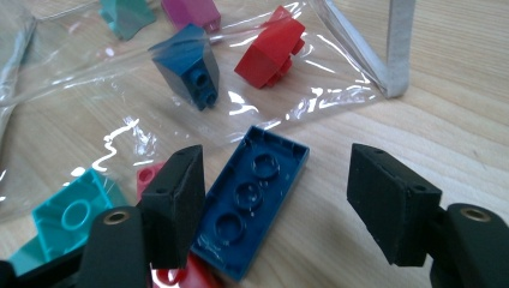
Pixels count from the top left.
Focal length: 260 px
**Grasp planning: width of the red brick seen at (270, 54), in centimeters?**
2cm

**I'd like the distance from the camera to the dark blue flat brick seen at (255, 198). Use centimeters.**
12cm

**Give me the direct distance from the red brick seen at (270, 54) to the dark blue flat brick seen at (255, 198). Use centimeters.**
7cm

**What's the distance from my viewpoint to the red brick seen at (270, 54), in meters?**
0.13m

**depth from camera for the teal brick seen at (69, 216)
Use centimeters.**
12cm

